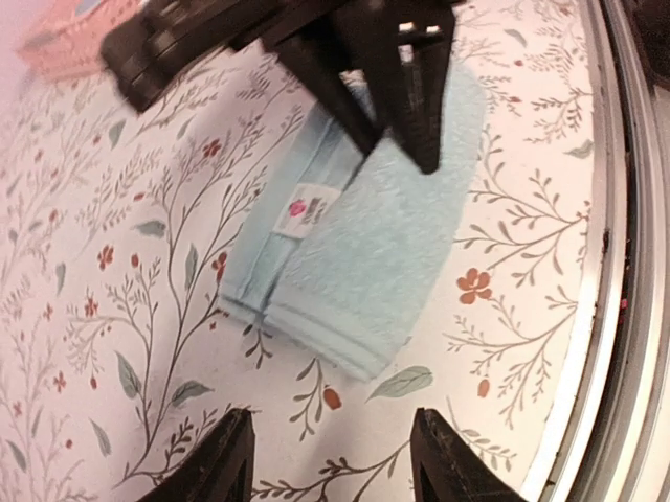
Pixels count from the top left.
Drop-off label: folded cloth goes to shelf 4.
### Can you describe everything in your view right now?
A folded light blue cloth with a small white tag lies on a pale surface printed with leafy branches and reddish flowers. A dark gripper-like part reaches in over the cloth from the top, and two dark ridged fingertips show at the bottom edge. Part of a pinkish object is visible in the top left corner, and the edge of the surface runs down the right side.

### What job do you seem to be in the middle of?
I seem to be folding or handling a light blue cloth on a floral-patterned surface.

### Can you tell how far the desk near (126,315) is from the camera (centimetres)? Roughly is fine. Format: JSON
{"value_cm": 19}

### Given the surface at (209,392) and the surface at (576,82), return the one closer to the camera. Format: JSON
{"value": "surface at (209,392)"}

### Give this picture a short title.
Folding a light blue cloth

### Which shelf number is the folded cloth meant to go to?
Shelf 4

